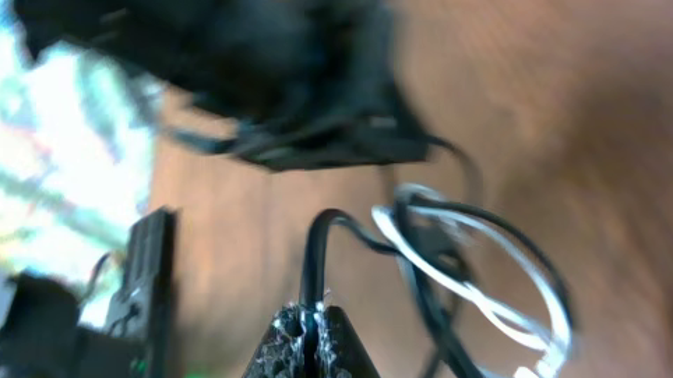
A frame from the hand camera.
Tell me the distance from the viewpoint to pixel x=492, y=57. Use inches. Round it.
17 inches from the camera.
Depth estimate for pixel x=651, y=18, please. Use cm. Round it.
It's 37 centimetres away.
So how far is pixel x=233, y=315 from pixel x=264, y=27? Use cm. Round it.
Roughly 32 centimetres in a straight line.
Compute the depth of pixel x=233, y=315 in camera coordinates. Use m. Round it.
It's about 0.43 metres away.
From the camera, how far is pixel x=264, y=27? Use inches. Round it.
About 7 inches.
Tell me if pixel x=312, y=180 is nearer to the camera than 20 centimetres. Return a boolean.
false
